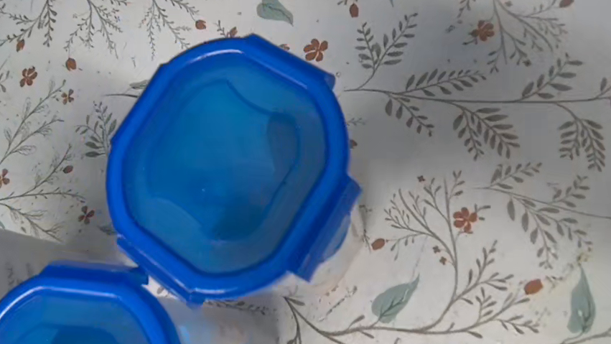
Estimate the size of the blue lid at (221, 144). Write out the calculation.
True span ~ 8.5 cm
Endpoints: (197, 47), (258, 290)
Span in the image = sqrt((258 - 197)**2 + (290 - 47)**2) = 251 px
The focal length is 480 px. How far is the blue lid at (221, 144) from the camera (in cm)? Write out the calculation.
Distance = focal length * true span / span in the image = 480 * 8.5 / 251 = 16.3 cm
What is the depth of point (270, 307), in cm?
29.6
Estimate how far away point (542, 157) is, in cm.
28.1
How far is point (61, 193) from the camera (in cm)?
35.5
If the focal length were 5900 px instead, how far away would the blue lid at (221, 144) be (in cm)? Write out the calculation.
Distance = focal length * true span / span in the image = 5900 * 8.5 / 251 = 199.8 cm
